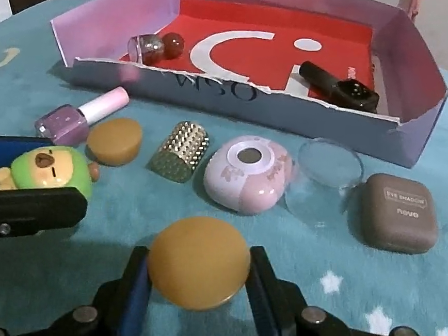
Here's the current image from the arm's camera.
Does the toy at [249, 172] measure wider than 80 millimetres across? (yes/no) No
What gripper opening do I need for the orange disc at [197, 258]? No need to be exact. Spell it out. Thirty-seven millimetres
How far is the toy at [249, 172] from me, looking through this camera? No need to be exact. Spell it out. One hundred sixty-seven millimetres
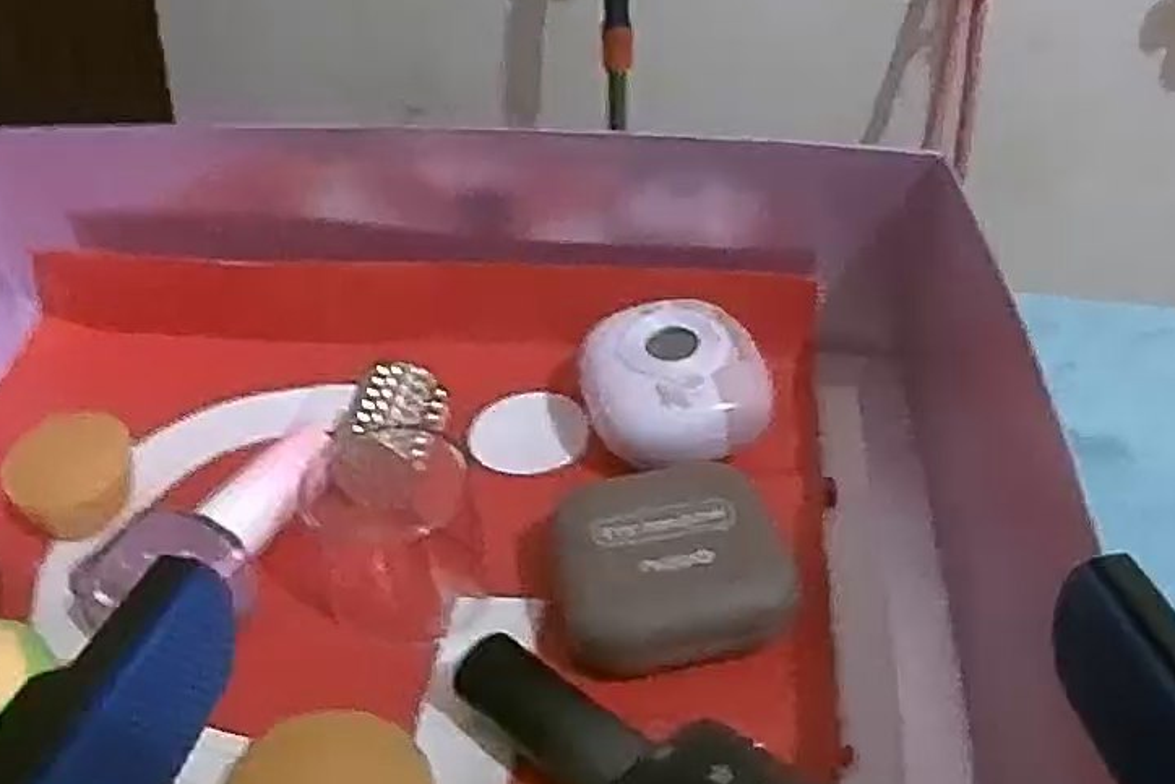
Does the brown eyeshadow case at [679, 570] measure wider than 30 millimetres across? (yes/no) Yes
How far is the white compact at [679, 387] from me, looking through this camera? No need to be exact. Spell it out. Two hundred forty millimetres
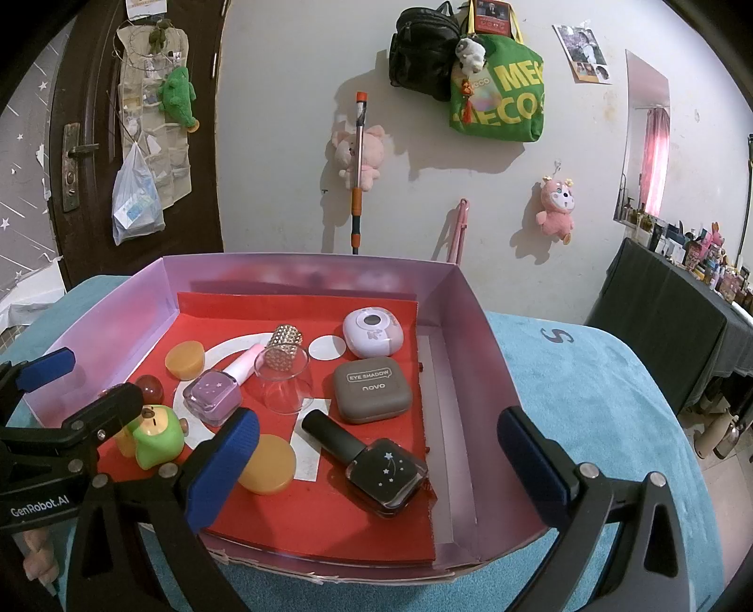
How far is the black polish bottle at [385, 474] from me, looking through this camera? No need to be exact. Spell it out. One hundred thirty-two millimetres
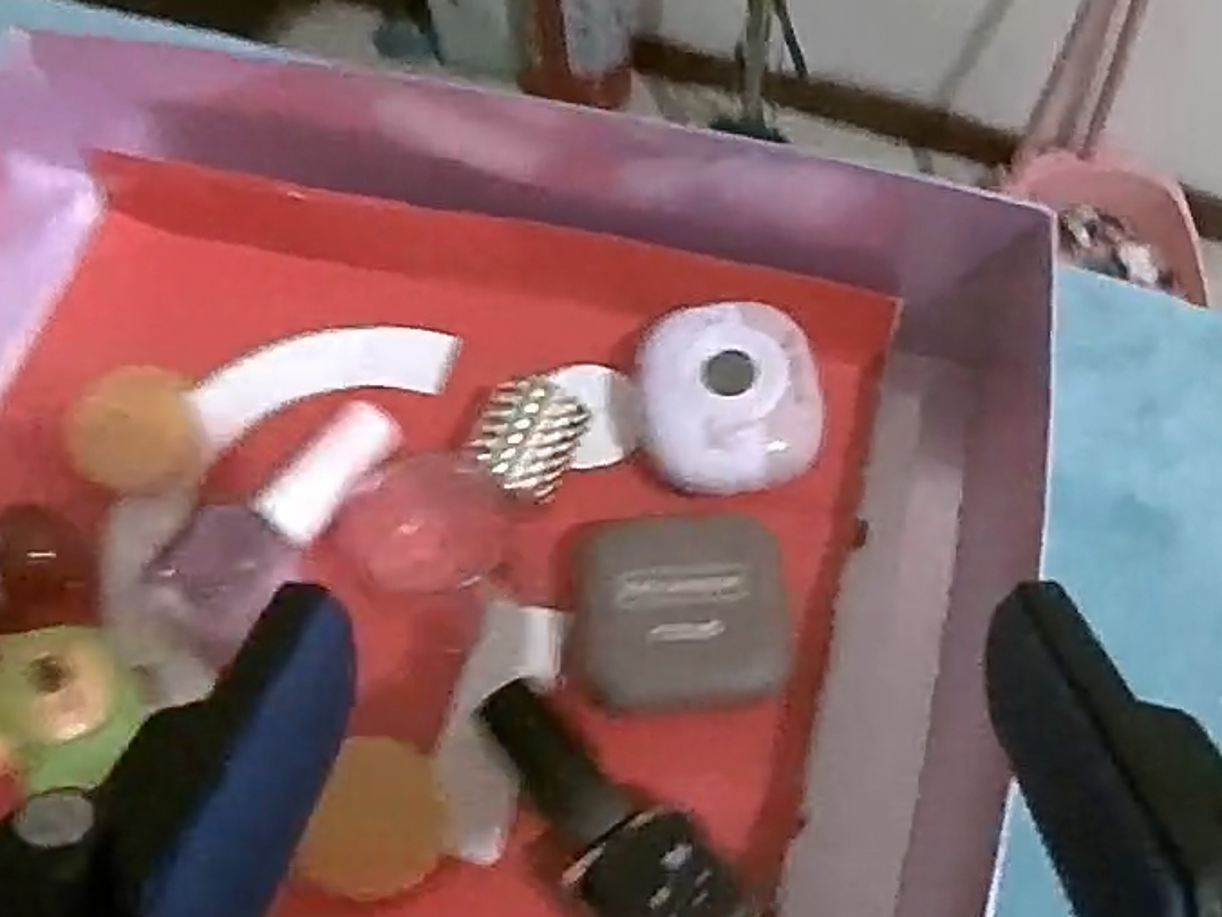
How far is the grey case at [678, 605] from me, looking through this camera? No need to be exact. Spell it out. Two hundred forty-eight millimetres
